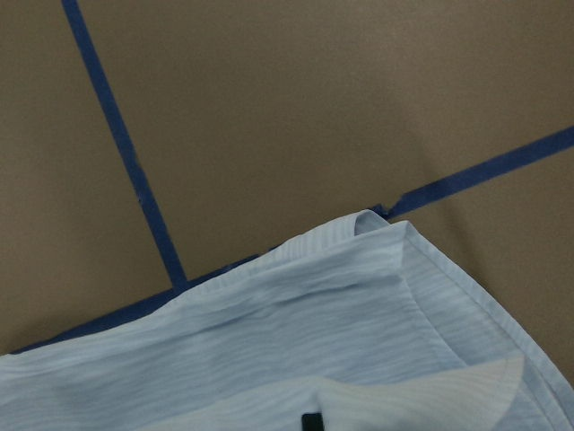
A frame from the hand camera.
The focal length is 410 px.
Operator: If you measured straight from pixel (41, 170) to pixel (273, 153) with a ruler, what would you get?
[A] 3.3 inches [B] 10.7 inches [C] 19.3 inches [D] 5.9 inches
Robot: [D] 5.9 inches
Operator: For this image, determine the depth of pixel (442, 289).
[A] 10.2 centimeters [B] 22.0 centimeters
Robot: [B] 22.0 centimeters
